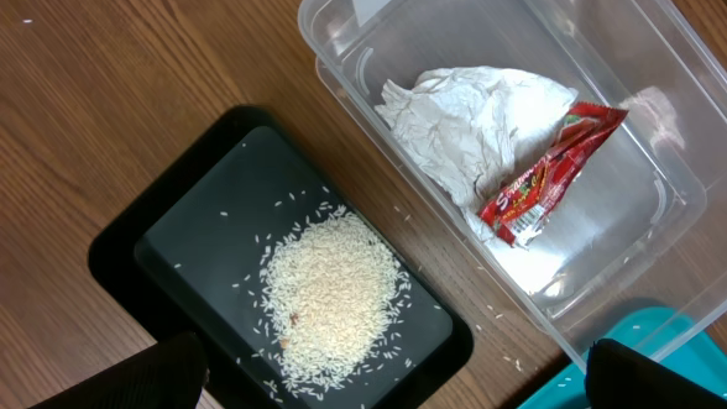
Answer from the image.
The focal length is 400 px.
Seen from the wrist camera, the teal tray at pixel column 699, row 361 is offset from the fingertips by 274 millimeters right.
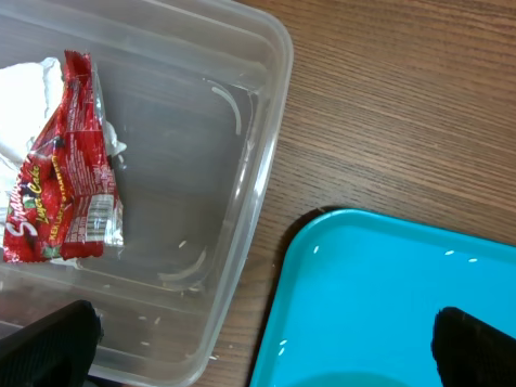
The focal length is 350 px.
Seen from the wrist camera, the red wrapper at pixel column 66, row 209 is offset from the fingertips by 128 millimeters left.
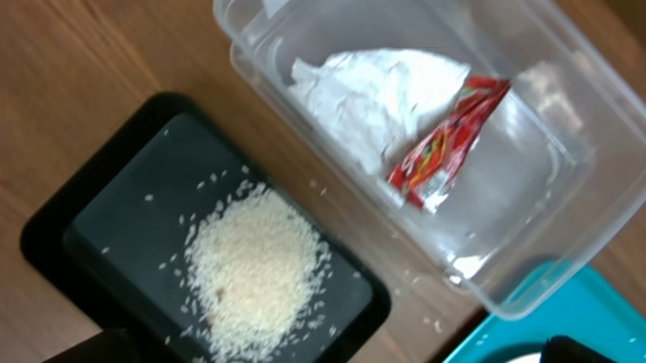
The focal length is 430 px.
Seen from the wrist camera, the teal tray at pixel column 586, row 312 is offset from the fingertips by 239 millimeters right.
